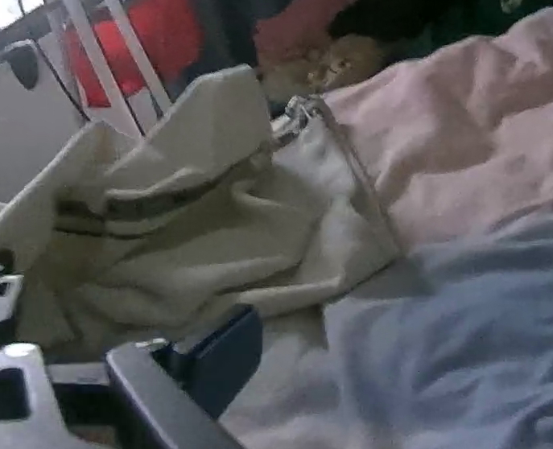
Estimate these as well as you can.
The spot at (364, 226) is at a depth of 0.331 metres.
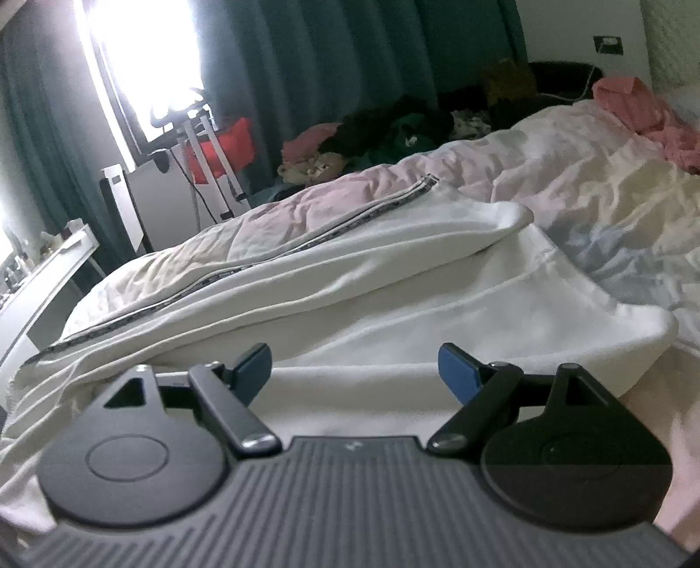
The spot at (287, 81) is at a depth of 1.205 metres.
